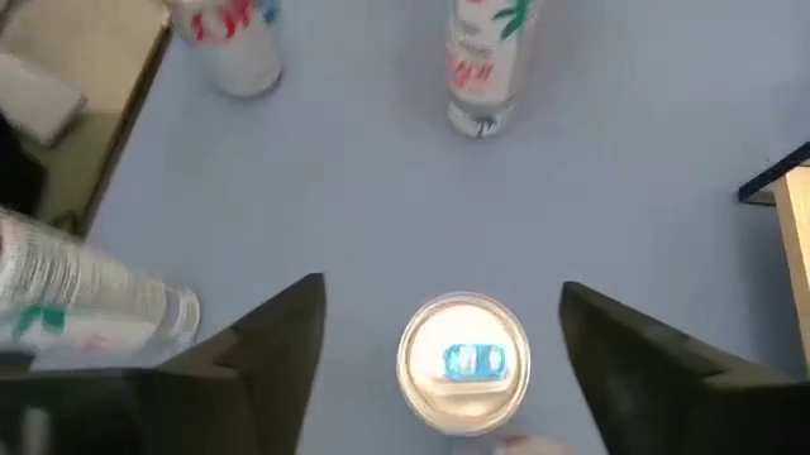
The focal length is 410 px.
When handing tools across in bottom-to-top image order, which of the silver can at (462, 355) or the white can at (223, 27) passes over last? the white can
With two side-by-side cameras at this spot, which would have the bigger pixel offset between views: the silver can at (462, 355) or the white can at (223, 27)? the silver can
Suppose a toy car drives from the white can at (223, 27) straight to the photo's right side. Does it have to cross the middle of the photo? yes
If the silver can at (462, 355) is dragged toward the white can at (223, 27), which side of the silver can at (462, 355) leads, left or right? left
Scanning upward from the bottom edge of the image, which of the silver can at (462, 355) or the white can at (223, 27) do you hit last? the white can
